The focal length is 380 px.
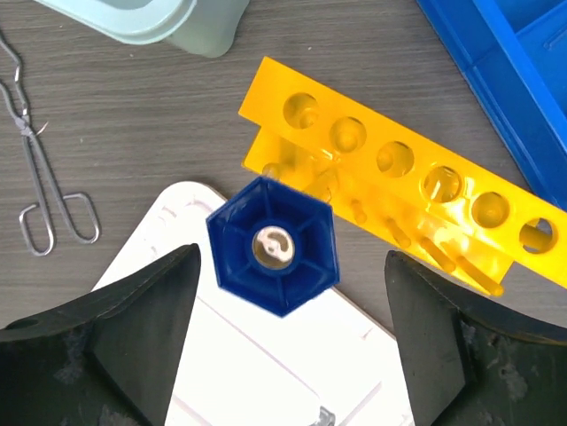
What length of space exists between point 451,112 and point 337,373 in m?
0.24

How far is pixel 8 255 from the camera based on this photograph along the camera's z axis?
1.236ft

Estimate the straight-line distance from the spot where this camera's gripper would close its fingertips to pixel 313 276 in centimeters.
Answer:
1.4

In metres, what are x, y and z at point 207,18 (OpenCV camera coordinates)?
(-0.045, -0.117, 0.231)

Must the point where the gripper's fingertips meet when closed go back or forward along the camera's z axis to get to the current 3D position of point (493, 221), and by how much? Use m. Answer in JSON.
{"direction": "forward", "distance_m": 0.077}

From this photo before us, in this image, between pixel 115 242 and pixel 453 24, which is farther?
pixel 115 242

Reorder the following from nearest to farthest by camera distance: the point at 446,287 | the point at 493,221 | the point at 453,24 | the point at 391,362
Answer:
1. the point at 446,287
2. the point at 493,221
3. the point at 453,24
4. the point at 391,362

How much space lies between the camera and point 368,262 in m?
0.33

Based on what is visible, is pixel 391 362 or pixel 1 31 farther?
pixel 1 31

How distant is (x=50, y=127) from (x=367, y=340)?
342 mm

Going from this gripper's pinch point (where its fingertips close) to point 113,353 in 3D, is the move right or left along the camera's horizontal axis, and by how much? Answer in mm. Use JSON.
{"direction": "left", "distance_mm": 40}

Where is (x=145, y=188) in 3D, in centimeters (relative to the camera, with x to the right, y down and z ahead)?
(-12.3, -2.2, 34.8)

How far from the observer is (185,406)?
0.36 metres

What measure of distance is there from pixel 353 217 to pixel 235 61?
163 millimetres

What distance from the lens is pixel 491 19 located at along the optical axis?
0.22 metres

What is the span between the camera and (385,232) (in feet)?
1.01

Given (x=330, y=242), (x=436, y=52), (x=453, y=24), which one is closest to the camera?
(x=330, y=242)

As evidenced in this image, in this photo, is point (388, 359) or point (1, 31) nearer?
point (388, 359)

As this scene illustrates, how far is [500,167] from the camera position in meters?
0.30

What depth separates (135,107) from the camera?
0.34 m

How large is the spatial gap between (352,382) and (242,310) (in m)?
0.12

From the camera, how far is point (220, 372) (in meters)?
0.36

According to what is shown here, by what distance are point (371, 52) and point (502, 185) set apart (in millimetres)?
155

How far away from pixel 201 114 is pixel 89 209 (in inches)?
5.42

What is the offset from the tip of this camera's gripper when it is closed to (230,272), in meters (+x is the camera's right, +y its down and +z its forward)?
(-0.024, 0.007, 0.009)

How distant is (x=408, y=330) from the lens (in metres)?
0.12

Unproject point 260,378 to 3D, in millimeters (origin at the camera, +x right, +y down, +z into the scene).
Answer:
(-20, 151, 350)
